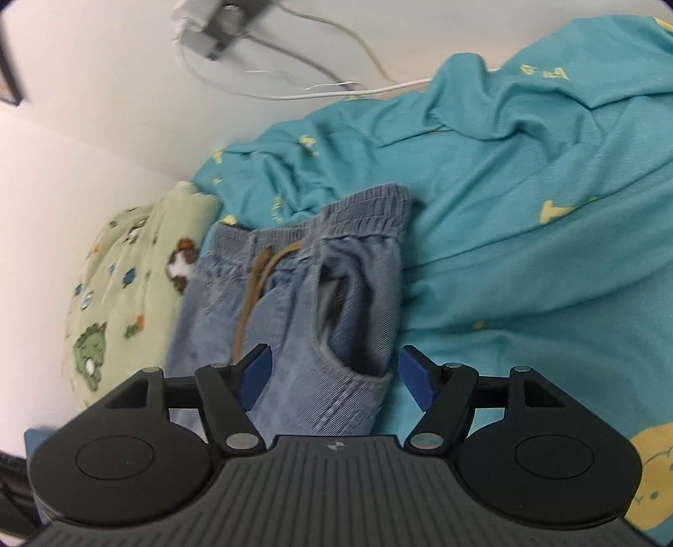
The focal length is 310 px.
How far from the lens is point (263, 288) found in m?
0.310

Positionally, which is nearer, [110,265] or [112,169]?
[110,265]

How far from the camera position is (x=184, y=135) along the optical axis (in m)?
0.686

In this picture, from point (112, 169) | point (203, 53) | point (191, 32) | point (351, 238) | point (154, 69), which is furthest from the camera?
point (112, 169)

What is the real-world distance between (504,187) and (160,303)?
0.595 meters

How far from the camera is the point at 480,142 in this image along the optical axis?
0.207 m

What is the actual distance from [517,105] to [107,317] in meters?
0.866

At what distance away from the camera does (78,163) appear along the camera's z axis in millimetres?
853

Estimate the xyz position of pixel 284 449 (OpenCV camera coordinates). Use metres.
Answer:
(-0.010, 0.034, 0.054)

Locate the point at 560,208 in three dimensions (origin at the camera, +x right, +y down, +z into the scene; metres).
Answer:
(0.138, -0.041, 0.156)

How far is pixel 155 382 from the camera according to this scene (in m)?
0.075

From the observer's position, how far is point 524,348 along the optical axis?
14.3 cm

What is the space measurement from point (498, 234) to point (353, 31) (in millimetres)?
282

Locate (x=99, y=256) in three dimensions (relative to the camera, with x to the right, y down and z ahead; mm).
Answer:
(-816, -61, 845)

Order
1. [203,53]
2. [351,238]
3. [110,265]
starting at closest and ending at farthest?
[351,238] < [203,53] < [110,265]

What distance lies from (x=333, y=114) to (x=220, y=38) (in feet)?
0.672

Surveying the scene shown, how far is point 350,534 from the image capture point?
35mm

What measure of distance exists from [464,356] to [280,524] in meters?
0.164

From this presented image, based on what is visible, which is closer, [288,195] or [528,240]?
[528,240]

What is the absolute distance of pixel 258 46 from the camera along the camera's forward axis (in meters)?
0.333

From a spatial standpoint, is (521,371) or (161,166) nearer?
(521,371)

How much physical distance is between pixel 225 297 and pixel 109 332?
50.6cm

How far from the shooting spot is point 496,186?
7.69 inches
